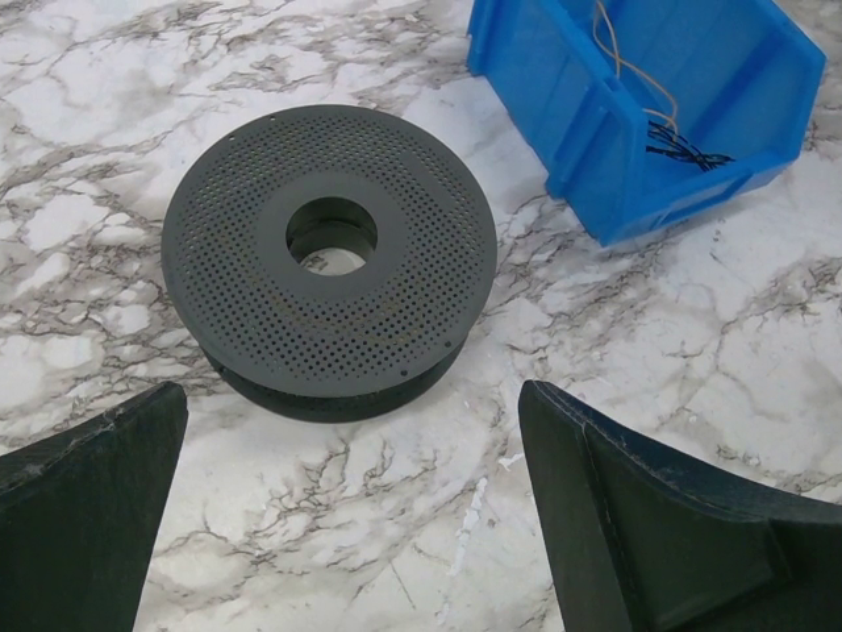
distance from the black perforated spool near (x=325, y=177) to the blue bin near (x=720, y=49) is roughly 30.9 cm
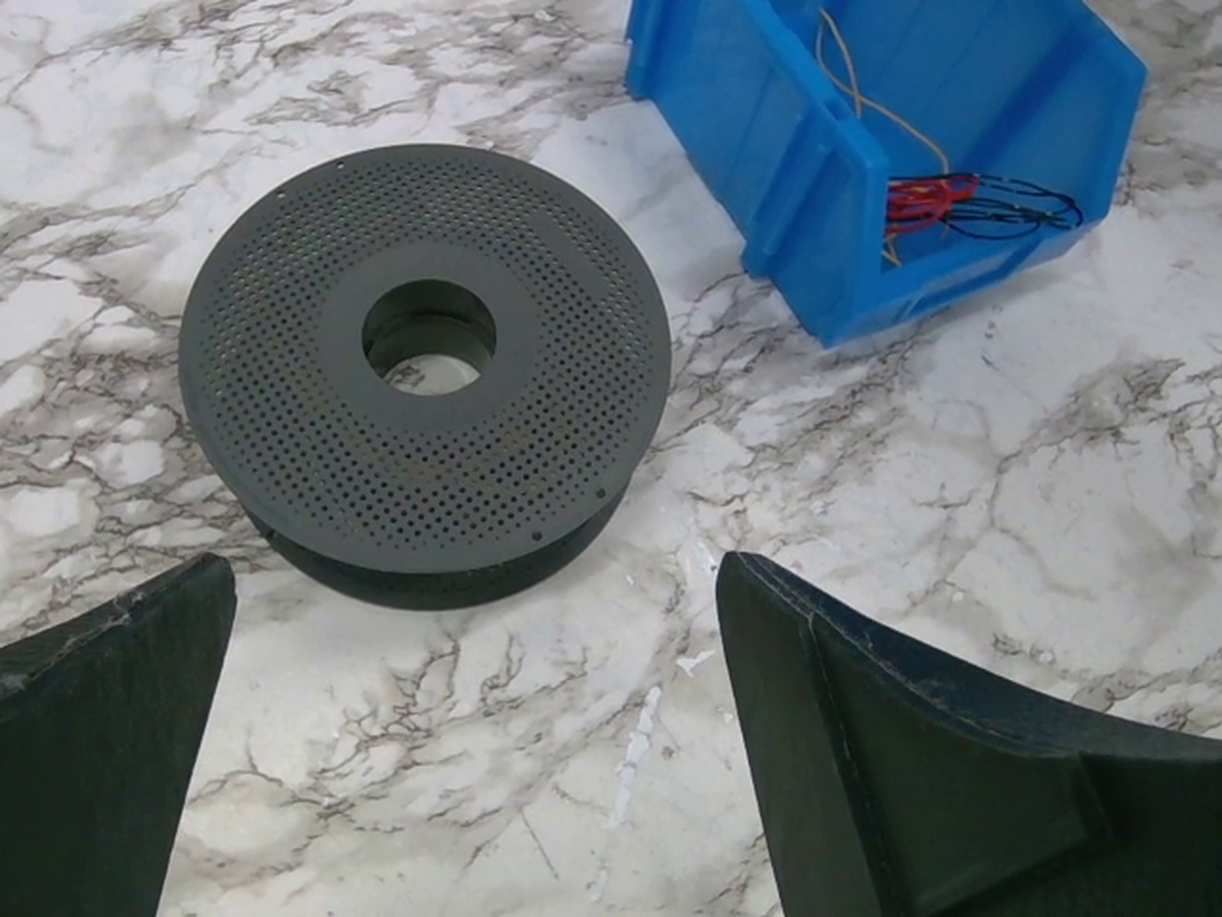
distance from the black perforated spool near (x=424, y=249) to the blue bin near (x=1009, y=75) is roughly 30.7 cm
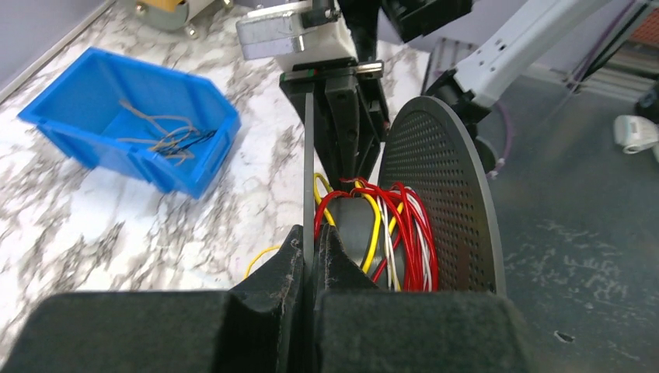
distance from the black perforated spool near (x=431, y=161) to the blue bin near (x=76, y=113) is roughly 56.5 cm
